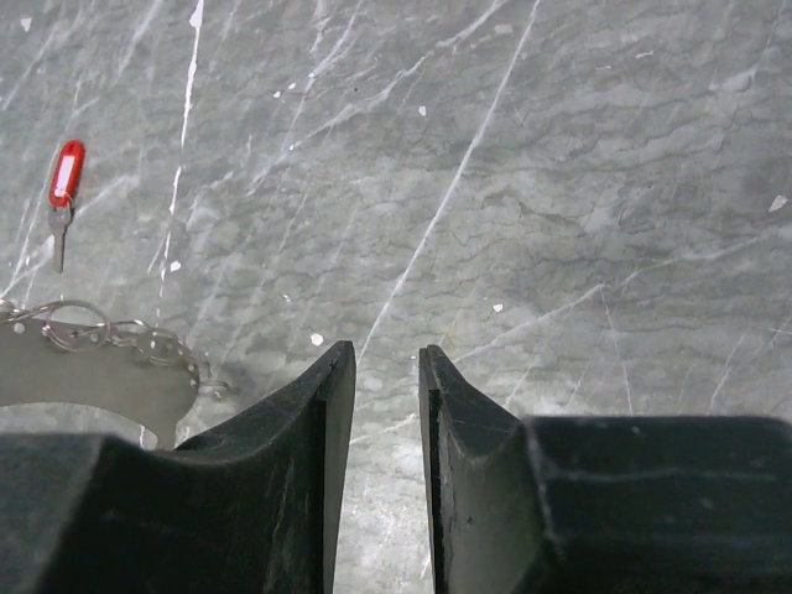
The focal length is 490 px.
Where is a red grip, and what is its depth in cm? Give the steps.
Position in the image: (72, 154)
Opposite edges: (59, 207), (75, 140)
Span in pixels = sqrt((75 - 59)^2 + (207 - 140)^2) = 69 px
Physical span: about 4.9 cm
Distance = focal length * physical span / span in pixels = 490 * 4.9 / 69 = 34.8 cm
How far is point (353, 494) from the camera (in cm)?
24.5
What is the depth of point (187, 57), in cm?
31.2
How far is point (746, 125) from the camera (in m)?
0.196
